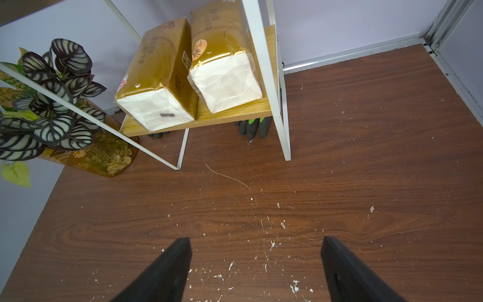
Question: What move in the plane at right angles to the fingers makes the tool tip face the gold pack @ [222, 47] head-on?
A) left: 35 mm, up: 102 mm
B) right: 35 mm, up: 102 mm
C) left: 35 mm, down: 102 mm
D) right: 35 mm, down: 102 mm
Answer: A)

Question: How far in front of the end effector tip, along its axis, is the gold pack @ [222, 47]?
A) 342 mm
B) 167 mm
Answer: B)

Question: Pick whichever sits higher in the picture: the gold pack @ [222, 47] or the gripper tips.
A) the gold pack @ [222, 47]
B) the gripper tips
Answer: A)

